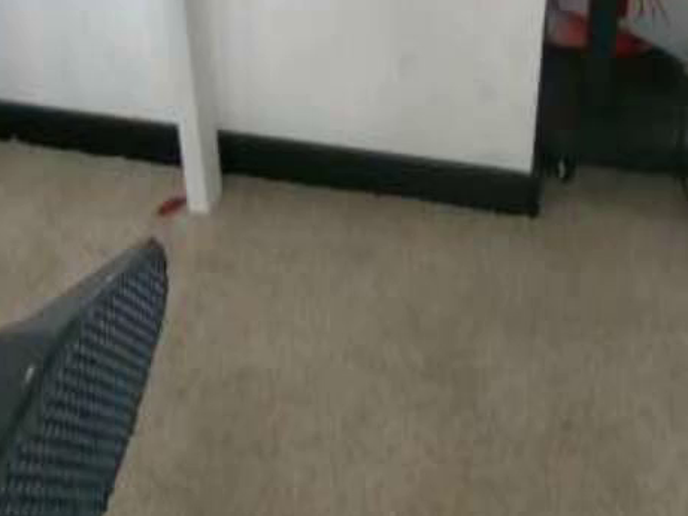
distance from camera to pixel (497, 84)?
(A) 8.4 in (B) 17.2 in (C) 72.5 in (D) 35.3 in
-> D
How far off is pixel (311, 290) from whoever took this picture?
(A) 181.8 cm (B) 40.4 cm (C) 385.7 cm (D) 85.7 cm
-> D
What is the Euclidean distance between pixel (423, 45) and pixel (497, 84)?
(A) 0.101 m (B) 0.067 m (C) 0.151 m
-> A
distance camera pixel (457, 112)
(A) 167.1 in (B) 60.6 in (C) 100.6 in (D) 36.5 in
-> D
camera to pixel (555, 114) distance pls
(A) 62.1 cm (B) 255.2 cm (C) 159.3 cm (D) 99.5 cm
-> D
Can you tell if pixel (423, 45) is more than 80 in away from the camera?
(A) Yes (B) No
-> B
